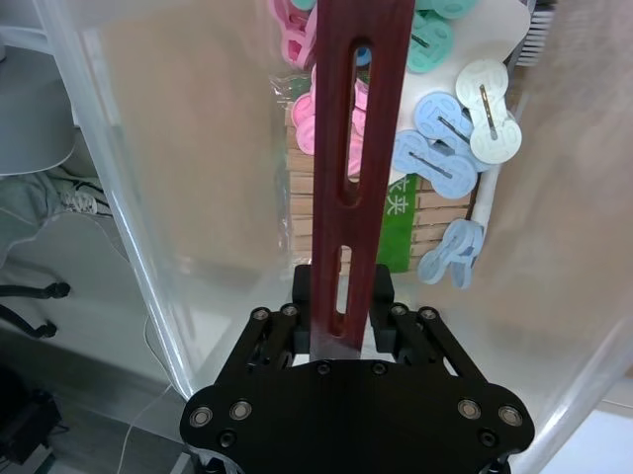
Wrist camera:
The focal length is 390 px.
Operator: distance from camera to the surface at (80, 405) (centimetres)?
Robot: About 207.2 cm.
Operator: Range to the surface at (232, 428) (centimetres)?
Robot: About 10.5 cm.
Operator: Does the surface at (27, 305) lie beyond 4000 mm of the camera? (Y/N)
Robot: N.
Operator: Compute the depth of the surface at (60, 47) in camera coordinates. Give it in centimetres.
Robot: About 11.5 cm.
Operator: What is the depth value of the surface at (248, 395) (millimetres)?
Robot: About 115 mm.
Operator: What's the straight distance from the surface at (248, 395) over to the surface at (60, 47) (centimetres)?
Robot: About 11.8 cm.
